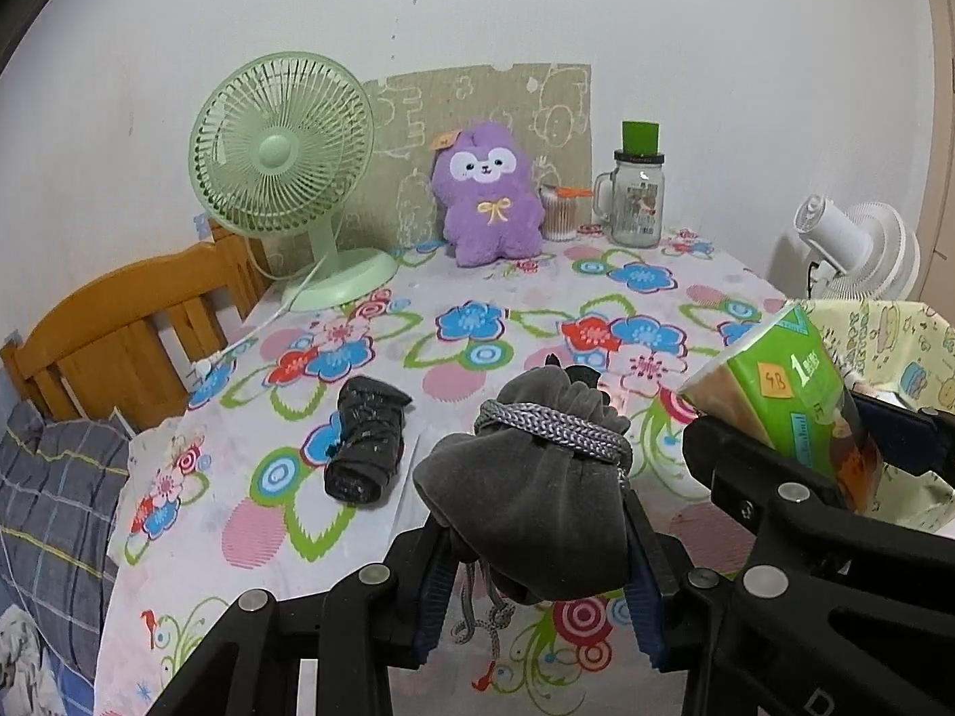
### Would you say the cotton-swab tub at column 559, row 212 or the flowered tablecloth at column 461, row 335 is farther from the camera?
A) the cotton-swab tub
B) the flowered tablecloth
A

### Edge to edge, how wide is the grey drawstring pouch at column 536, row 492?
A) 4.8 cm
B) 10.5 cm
A

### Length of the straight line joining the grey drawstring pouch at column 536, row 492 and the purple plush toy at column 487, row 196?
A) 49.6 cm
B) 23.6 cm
A

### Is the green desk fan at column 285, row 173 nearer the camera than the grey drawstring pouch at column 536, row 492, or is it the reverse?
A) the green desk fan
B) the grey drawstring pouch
B

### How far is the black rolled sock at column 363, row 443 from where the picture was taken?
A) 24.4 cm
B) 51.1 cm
A

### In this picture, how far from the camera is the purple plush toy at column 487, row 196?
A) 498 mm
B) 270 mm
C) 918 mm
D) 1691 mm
A

